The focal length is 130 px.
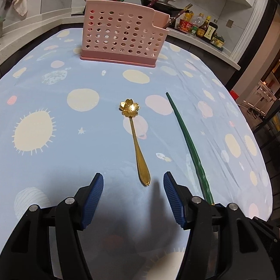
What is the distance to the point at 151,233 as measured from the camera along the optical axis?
0.358 feet

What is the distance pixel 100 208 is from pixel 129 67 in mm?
269

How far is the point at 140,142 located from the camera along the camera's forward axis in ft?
0.537

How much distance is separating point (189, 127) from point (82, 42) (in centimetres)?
27.8

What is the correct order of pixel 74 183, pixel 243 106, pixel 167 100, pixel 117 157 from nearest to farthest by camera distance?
1. pixel 74 183
2. pixel 117 157
3. pixel 167 100
4. pixel 243 106

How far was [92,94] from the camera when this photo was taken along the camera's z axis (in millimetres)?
185

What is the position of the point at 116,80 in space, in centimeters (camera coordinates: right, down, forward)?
(-4.0, -10.7, 22.0)

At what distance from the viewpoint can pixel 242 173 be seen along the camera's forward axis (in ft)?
0.624

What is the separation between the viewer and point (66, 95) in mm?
171

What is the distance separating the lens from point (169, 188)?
0.103 metres

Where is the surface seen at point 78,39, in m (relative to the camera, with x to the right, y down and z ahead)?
(-0.199, -0.337, 0.308)

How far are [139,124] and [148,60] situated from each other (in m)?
0.196

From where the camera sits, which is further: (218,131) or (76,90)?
(218,131)

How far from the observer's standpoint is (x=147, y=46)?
241 millimetres

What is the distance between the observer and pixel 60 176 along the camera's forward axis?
114 millimetres

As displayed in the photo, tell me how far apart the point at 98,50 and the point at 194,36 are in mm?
1089

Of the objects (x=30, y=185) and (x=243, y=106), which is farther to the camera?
(x=243, y=106)
